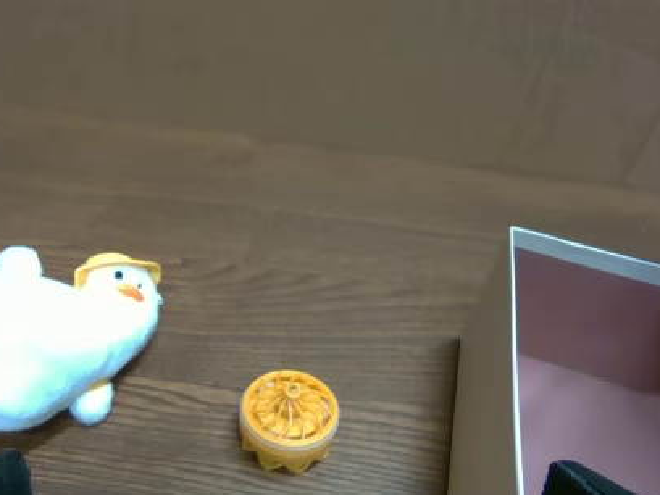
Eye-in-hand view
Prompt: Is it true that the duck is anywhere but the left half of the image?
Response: No.

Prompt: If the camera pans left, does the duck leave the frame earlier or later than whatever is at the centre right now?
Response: Later.

